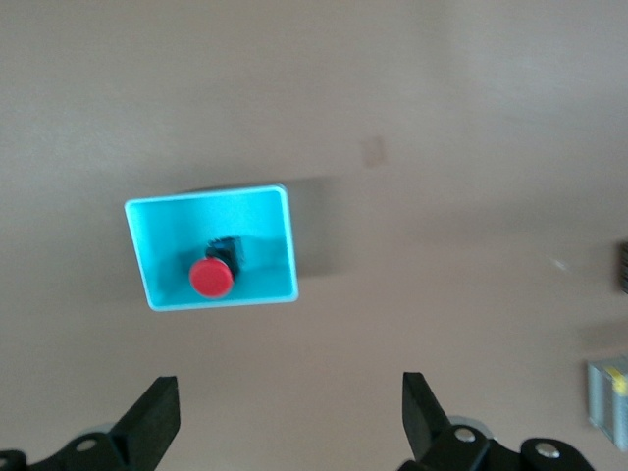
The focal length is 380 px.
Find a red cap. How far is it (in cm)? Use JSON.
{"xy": [210, 274], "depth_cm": 34.4}
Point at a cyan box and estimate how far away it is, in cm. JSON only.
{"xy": [173, 228], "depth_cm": 41.1}
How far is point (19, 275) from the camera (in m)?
0.430
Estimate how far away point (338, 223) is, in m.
0.409
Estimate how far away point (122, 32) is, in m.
0.358
